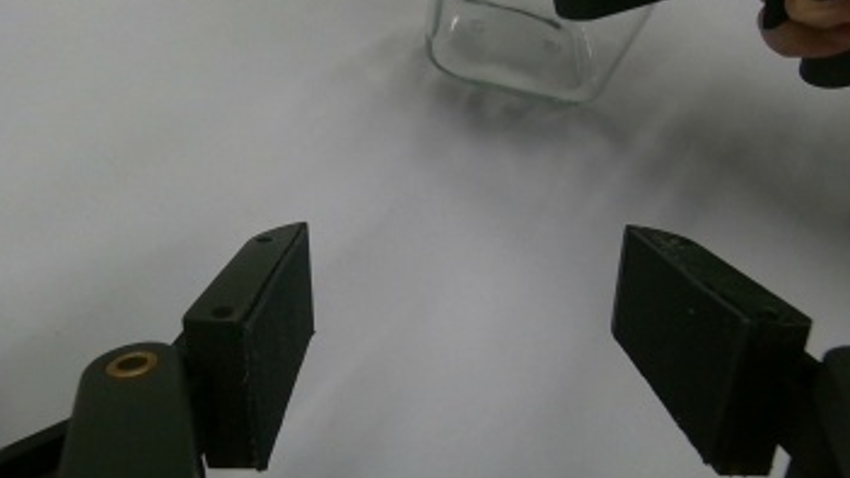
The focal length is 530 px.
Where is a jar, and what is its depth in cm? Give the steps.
Pixel: (503, 42)
Endpoints: (434, 5), (624, 52)
Size in the image = sqrt((624 - 434)^2 + (52 - 5)^2) = 196 px
Physical size: about 10.4 cm
Distance = focal length * physical size / size in the image = 530 * 10.4 / 196 = 28.1 cm
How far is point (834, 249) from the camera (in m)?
0.24
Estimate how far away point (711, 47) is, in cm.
30.0
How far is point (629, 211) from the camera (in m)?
0.23
